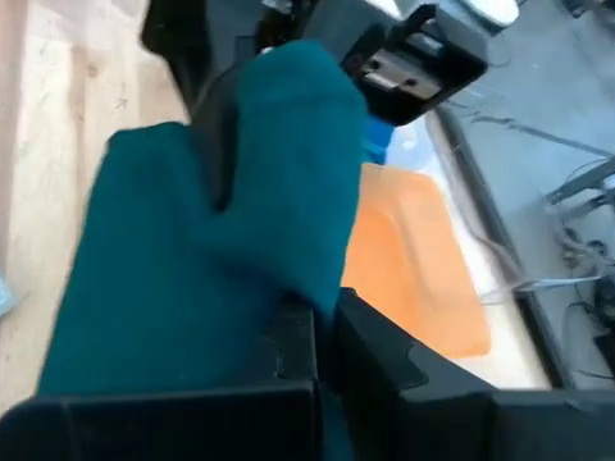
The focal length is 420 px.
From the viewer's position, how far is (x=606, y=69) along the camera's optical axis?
3.285 meters

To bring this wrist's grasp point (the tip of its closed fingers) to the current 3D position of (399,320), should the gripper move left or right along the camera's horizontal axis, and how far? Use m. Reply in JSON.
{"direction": "right", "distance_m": 0.084}

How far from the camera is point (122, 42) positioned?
39.7 centimetres

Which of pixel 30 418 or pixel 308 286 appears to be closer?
pixel 30 418

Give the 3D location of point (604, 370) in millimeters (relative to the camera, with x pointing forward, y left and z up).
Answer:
(2095, -1460, -692)

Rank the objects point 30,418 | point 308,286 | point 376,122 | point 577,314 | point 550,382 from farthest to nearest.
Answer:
point 577,314 > point 550,382 > point 376,122 > point 308,286 > point 30,418

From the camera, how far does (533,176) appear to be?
2587 mm

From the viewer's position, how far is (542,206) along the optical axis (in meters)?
2.485

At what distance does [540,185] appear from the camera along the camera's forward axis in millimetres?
2574

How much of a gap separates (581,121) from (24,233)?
136.23 inches

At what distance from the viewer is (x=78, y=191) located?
31.1 centimetres

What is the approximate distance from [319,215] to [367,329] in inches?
1.24

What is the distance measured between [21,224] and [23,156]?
5.7cm

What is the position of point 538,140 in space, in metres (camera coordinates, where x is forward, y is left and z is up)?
(2.800, -1.523, 0.596)

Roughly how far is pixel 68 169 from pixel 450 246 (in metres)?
0.347

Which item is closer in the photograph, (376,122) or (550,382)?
(376,122)

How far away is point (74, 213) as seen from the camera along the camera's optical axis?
30.2 cm

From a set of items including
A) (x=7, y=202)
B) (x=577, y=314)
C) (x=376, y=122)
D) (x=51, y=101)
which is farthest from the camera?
(x=577, y=314)

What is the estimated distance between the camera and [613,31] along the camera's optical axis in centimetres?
346.2

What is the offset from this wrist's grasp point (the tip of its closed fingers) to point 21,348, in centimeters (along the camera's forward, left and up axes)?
(13.8, 18.2, -5.4)

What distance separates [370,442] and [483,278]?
0.492m

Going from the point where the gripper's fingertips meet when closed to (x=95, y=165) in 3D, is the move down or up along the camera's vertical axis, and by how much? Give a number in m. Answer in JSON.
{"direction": "up", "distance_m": 0.071}

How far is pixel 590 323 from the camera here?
7.292ft

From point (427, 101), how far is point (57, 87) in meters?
0.309

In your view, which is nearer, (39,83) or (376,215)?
(39,83)

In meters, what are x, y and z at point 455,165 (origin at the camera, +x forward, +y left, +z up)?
(0.606, -0.211, 0.093)

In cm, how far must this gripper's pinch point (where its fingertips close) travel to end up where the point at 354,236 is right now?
33.1
